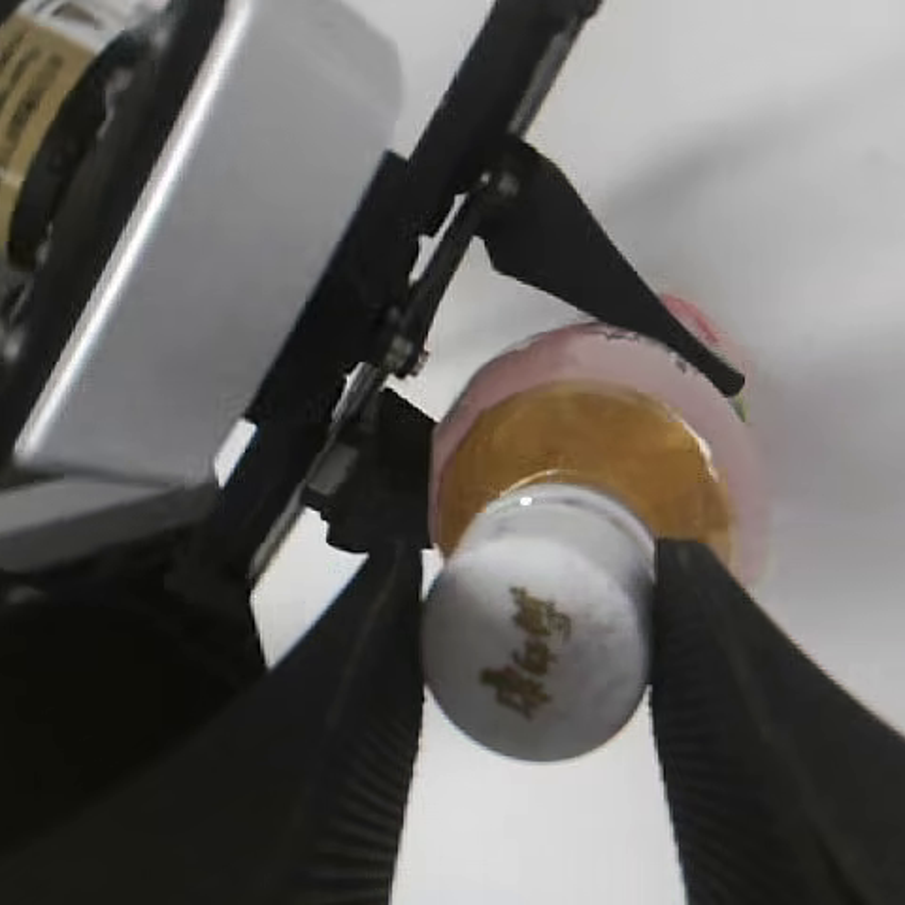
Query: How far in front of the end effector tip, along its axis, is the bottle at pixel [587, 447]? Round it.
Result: That'd be 4 cm.
